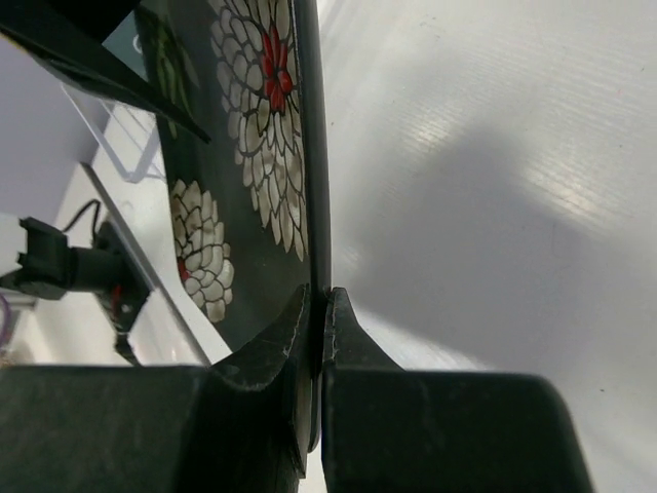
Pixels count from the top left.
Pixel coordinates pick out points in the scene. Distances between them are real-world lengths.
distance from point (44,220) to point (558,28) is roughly 885 millimetres
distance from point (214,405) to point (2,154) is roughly 866 millimetres
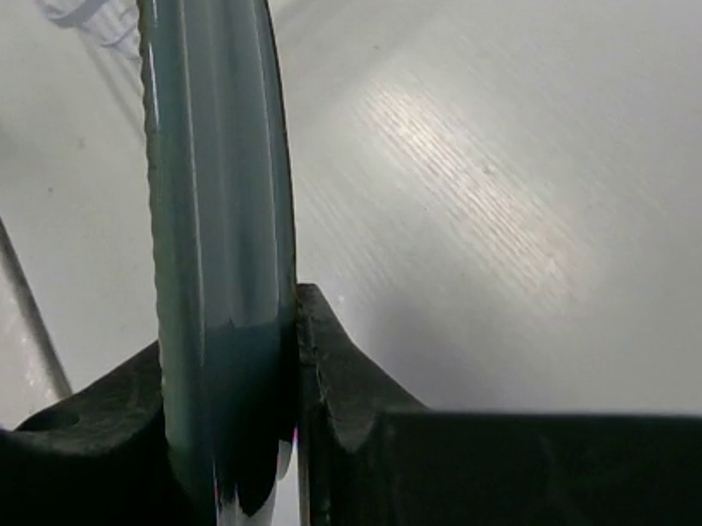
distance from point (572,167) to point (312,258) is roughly 146 millimetres
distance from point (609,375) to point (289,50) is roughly 268 millimetres
